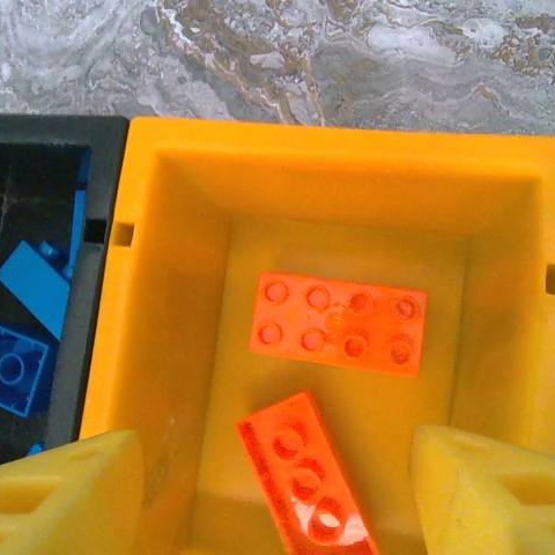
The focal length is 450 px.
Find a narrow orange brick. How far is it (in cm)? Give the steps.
Location: (308, 474)
Opposite edges: (269, 503), (343, 471)
Apparent span = √((343 - 269)² + (503 - 471)²) = 81 px
Actual span ≈ 3.0 cm
Distance = focal length × actual span / apparent span = 450 × 3.0 / 81 = 16.7 cm
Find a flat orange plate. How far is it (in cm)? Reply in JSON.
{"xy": [338, 323], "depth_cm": 16.6}
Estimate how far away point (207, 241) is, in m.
0.170
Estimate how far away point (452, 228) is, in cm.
16.2
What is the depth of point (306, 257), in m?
0.191
